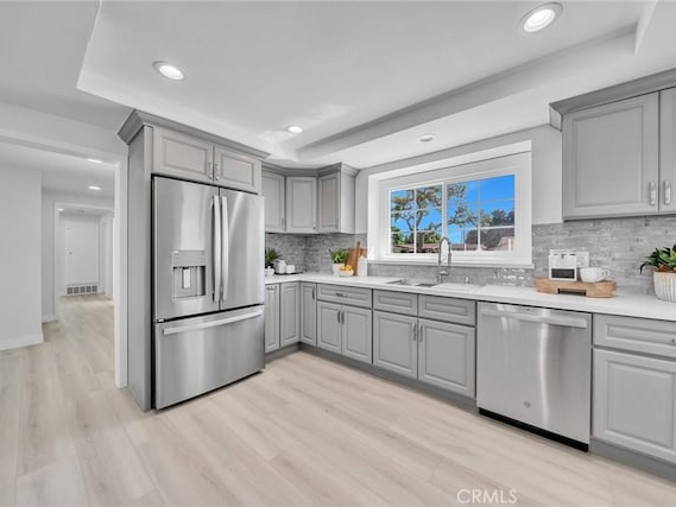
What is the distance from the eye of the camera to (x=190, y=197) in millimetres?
2414

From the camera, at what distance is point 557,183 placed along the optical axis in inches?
92.4

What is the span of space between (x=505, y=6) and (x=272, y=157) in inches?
98.7

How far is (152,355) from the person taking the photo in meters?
2.31

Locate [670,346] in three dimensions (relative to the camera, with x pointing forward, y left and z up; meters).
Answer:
(1.45, -1.72, -0.48)

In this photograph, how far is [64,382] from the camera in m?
2.84

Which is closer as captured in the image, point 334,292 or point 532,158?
point 532,158

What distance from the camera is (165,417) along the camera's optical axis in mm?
2223

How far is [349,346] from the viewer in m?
3.03

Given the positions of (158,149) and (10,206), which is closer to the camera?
(158,149)

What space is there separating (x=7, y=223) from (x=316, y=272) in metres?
3.97

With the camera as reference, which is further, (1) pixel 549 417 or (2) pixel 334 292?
(2) pixel 334 292

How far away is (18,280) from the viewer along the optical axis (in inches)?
159

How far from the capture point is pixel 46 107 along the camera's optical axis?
2280 mm

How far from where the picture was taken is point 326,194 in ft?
12.5

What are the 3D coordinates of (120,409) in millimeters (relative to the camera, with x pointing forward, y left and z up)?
(2355, 1665, -1197)

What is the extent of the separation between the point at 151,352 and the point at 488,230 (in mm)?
3154

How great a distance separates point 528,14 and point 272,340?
129 inches

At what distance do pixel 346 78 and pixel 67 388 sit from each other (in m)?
3.50

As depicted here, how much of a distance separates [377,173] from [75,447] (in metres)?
3.49

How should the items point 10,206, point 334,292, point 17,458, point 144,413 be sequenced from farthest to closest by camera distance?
1. point 10,206
2. point 334,292
3. point 144,413
4. point 17,458

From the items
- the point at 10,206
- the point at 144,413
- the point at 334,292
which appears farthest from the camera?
the point at 10,206

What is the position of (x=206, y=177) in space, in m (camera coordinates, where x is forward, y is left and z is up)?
(2.57, 1.11, 0.65)
